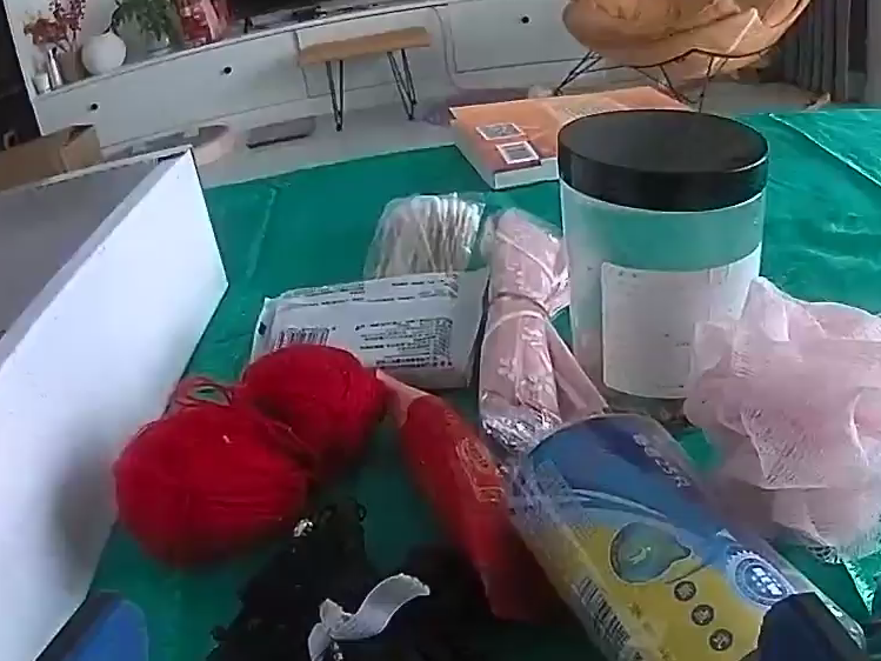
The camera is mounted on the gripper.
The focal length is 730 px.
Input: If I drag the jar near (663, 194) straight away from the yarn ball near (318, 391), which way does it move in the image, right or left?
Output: right
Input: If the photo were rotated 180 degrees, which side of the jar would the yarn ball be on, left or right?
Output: right
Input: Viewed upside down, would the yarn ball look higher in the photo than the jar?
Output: yes
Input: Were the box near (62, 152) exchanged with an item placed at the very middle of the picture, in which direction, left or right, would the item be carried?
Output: left
